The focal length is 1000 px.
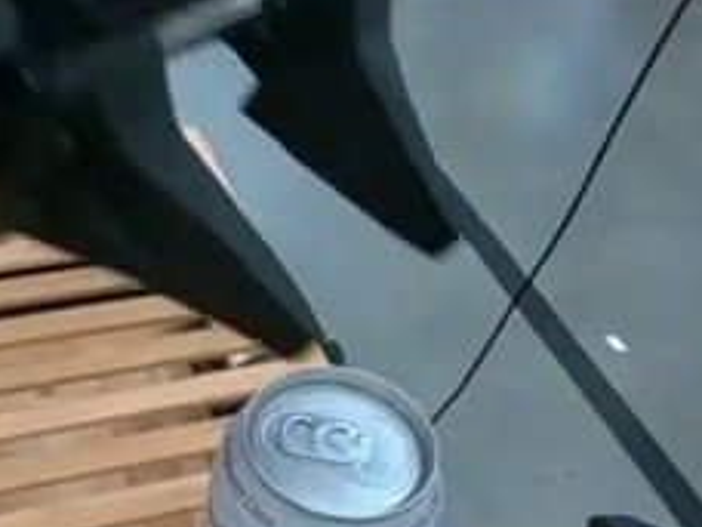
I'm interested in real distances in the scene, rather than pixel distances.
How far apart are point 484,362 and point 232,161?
2.477 ft

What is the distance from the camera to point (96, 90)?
0.641 feet

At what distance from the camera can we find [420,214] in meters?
0.27

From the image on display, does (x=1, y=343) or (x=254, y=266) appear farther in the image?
(x=1, y=343)

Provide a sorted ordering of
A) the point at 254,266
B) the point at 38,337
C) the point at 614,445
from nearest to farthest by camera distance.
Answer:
the point at 254,266 < the point at 38,337 < the point at 614,445

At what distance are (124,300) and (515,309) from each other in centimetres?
170.7

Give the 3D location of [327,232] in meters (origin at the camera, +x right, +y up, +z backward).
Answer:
(-0.056, 0.062, -2.192)

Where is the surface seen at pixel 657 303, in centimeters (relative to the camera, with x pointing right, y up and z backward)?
(62.8, -9.2, -222.7)

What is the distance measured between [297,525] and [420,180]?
0.10 metres

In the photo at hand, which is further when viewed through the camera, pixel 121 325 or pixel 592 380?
pixel 592 380

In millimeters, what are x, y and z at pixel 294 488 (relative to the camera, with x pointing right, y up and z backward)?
(-15, -60, -263)

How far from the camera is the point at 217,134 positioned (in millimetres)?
2399

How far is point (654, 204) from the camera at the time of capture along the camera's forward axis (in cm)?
250.6

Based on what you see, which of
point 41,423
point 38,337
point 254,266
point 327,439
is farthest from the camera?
point 38,337

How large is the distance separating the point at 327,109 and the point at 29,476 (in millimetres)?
204

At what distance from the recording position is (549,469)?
1810mm

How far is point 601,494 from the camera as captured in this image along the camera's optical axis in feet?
5.88

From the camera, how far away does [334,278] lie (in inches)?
81.94

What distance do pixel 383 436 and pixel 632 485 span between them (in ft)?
5.40

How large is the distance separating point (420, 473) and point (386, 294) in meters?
1.80

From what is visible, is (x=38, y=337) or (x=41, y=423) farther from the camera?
(x=38, y=337)

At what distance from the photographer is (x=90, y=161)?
0.20 meters

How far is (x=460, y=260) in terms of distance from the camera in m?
2.20
